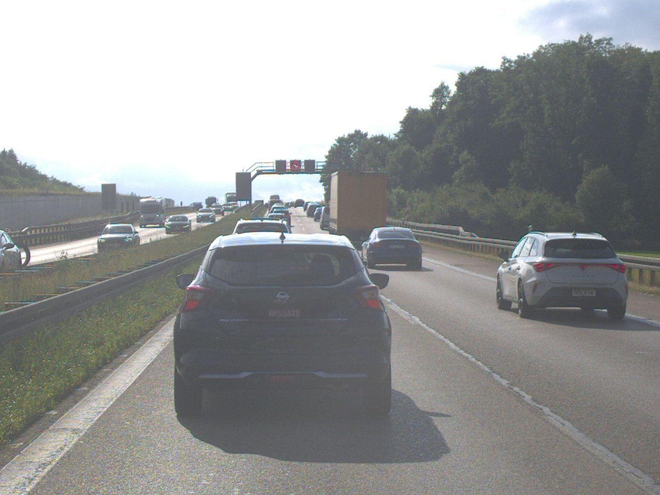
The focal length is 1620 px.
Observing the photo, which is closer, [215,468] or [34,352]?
[215,468]

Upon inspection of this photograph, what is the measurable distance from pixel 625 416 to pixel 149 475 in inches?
188

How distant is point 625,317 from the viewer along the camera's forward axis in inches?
1081

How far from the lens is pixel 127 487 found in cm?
949

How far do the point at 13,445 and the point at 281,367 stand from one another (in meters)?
2.15

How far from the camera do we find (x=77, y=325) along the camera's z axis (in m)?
16.4

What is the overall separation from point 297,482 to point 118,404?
14.7 ft

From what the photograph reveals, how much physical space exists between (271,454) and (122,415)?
2565 millimetres

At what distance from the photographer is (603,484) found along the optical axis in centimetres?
969

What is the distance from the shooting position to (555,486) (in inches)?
381

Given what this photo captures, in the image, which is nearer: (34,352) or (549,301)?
(34,352)

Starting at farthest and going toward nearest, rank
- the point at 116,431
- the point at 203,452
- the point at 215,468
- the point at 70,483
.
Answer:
the point at 116,431, the point at 203,452, the point at 215,468, the point at 70,483

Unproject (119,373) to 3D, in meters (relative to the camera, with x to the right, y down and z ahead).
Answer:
(-2.21, 1.31, 16.87)

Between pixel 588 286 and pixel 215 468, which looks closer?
pixel 215 468

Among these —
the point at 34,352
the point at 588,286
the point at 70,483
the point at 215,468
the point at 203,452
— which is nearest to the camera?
the point at 70,483

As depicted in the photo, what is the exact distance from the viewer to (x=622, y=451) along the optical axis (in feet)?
36.5

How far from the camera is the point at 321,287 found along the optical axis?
12309 mm

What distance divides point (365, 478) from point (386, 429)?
2335 millimetres

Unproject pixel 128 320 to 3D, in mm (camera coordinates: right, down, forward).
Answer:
(-2614, 948, 20941)

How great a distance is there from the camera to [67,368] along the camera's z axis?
15282 mm

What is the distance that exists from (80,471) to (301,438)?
85.7 inches

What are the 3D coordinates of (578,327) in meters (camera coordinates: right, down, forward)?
(3.79, 1.22, 24.70)

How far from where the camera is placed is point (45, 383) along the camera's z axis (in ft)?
44.5
